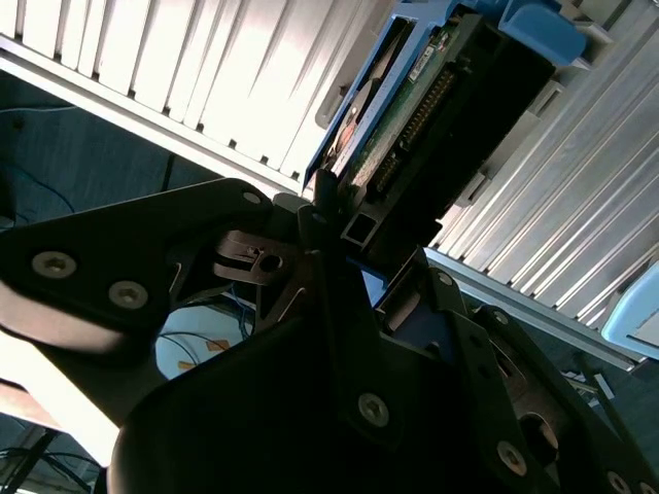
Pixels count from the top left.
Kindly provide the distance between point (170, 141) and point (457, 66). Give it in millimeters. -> 423 mm
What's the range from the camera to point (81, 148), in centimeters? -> 133.0 cm
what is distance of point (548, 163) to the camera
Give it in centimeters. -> 45.7 cm
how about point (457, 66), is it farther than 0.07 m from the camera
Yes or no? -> yes
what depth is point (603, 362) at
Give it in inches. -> 67.1 in
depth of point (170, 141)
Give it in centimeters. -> 46.7 cm
